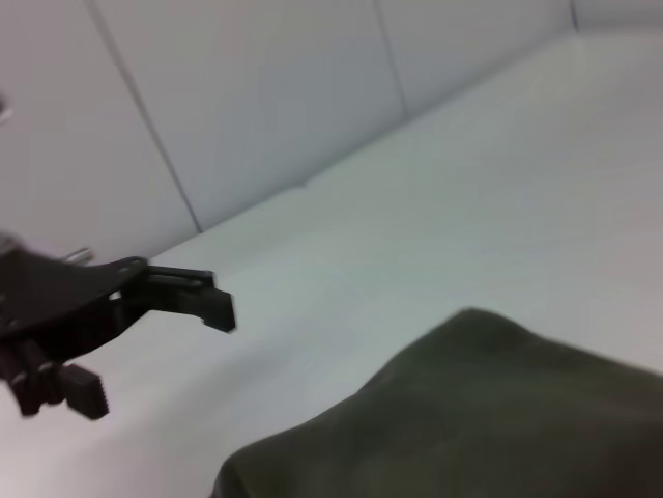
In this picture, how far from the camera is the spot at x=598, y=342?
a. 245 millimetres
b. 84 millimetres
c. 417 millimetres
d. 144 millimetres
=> c.
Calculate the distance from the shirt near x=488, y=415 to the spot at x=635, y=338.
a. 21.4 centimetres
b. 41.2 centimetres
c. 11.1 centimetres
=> c.
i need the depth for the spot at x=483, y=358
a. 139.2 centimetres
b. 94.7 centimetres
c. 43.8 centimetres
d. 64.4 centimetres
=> c.
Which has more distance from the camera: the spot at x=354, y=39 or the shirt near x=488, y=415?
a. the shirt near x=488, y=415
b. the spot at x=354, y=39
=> b.
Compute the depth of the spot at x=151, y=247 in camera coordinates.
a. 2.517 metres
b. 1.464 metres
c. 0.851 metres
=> c.
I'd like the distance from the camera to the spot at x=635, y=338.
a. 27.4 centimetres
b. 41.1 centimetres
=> b.
